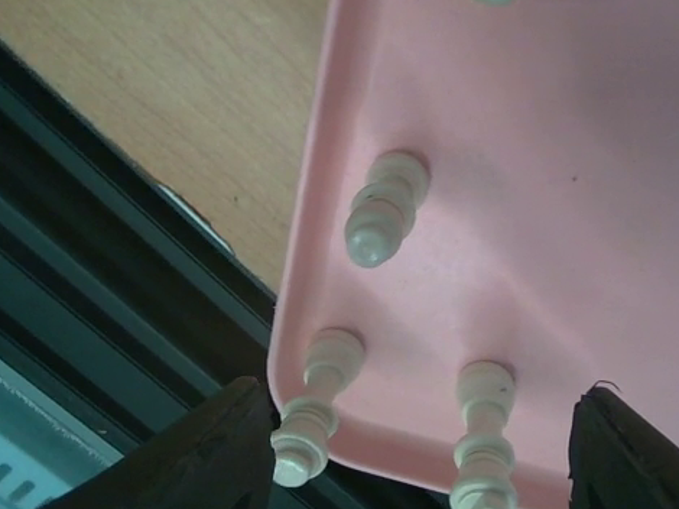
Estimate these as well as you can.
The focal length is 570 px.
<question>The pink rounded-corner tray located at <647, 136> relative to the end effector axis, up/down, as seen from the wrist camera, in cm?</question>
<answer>up by 2.8 centimetres</answer>
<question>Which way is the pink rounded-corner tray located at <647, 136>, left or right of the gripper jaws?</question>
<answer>right</answer>
